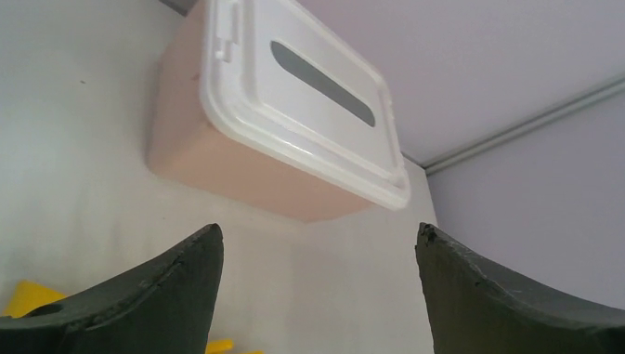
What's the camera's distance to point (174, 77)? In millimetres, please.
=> about 408 millimetres
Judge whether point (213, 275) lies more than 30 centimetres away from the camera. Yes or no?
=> no
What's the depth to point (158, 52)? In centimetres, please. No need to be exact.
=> about 48 centimetres
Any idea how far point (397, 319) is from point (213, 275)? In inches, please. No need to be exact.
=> about 22 inches
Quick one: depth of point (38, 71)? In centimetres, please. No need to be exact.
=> about 36 centimetres
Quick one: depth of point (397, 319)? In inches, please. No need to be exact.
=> about 25 inches
